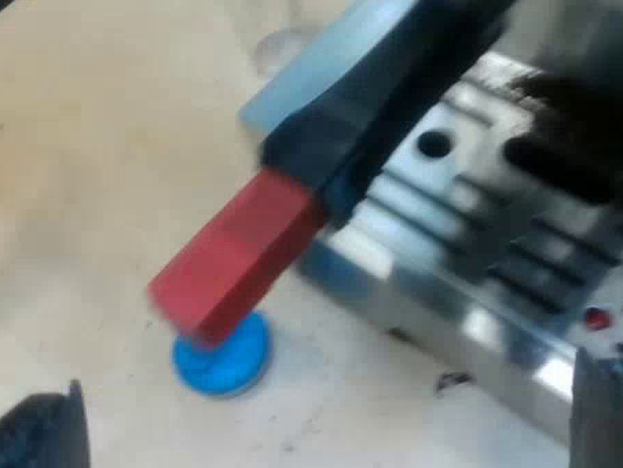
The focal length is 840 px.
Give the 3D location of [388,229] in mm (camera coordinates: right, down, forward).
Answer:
(35, -2, 382)

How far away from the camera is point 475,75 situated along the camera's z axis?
0.420 m

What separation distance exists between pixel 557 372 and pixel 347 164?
14.5 cm

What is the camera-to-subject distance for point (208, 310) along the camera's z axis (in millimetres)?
210

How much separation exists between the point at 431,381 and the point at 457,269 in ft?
0.211

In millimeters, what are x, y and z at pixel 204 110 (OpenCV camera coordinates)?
(-68, -78, 535)

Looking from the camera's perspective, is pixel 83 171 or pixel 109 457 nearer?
pixel 109 457

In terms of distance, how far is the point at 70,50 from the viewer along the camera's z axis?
600mm

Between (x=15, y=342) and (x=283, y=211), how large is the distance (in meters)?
0.294

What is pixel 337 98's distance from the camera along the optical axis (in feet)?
0.814

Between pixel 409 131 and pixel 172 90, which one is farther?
pixel 172 90

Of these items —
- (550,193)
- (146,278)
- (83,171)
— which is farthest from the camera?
(83,171)

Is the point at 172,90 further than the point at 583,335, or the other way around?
the point at 172,90

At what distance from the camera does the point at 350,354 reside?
1.353ft

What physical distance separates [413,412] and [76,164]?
0.900 feet

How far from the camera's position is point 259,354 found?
40.9cm

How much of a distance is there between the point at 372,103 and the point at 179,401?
22.9 cm

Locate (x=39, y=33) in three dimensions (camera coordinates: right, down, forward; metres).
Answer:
(-0.197, -0.145, 0.620)

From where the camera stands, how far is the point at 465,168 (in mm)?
390

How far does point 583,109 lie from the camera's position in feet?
1.286

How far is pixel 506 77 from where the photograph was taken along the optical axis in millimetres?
414

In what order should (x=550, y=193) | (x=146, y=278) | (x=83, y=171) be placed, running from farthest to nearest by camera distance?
(x=83, y=171) → (x=146, y=278) → (x=550, y=193)

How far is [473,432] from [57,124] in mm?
343
